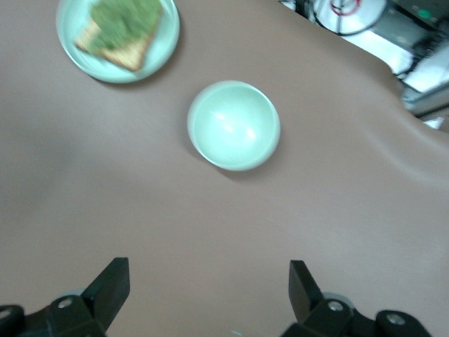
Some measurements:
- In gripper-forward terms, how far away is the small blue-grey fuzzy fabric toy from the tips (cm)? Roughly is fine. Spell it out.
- No small blue-grey fuzzy fabric toy visible
